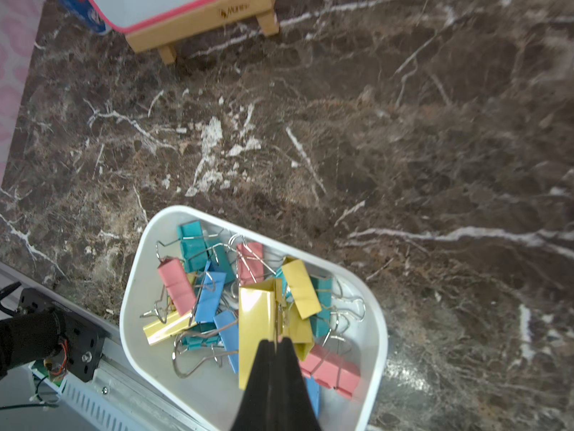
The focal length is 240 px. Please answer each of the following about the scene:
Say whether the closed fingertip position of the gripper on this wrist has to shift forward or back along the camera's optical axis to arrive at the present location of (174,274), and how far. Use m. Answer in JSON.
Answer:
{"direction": "forward", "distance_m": 0.123}

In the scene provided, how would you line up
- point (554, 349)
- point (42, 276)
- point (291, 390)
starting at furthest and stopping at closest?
point (42, 276), point (554, 349), point (291, 390)

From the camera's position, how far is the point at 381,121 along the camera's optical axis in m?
0.252

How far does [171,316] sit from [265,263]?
10.6 centimetres

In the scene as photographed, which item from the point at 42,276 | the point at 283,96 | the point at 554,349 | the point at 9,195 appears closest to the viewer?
the point at 554,349

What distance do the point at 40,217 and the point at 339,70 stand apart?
0.533m

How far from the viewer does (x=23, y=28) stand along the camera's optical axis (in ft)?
1.508

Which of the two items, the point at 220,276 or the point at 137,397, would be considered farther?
the point at 137,397

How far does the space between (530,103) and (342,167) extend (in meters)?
0.159

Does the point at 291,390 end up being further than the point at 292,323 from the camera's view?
No

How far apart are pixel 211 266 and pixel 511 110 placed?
0.307 meters

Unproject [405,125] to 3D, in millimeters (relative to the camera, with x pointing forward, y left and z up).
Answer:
(246, -116, 82)

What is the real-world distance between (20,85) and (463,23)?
770 millimetres

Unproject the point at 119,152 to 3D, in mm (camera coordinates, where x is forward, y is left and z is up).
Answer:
(356, 260, 91)

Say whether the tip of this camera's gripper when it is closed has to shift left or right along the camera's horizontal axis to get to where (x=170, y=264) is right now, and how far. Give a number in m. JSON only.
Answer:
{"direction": "left", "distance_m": 0.102}

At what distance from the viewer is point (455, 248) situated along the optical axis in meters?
0.225

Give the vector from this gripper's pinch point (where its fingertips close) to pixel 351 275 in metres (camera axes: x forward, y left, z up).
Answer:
(0.089, -0.053, 0.009)

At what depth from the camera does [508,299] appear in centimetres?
21.2

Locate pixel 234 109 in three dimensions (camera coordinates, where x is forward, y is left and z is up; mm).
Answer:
(303, 67, 125)

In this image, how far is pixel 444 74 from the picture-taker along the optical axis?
0.241 meters

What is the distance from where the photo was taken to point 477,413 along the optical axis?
210 mm

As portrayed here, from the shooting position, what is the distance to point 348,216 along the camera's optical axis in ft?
0.829

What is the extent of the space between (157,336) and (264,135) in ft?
0.764

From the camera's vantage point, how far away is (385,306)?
0.236 meters

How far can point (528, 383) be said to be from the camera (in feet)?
0.668

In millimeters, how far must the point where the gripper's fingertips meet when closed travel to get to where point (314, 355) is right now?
144

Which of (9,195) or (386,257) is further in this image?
(9,195)
